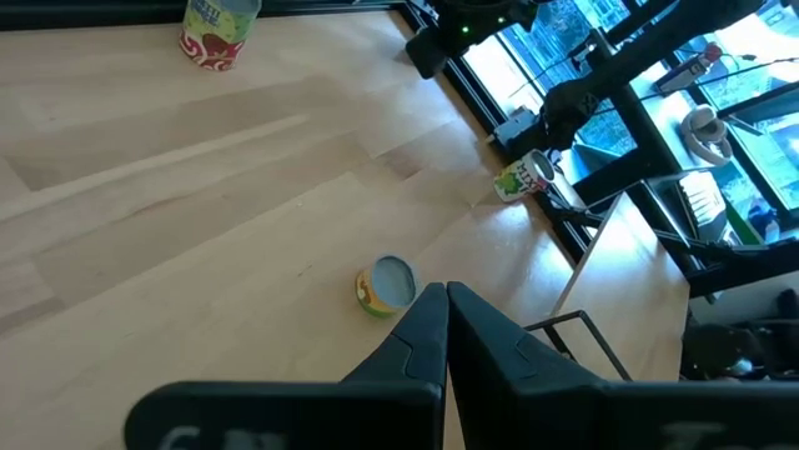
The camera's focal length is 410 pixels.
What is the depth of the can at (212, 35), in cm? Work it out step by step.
Physical size: about 7.2 cm
Endpoints: (180, 35), (247, 35)
Apparent size = 247 - 180 = 67 px
Distance = focal length * physical size / apparent size = 410 * 7.2 / 67 = 44.1 cm
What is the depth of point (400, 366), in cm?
6.2
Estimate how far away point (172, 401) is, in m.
0.035
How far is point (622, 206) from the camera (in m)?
0.640
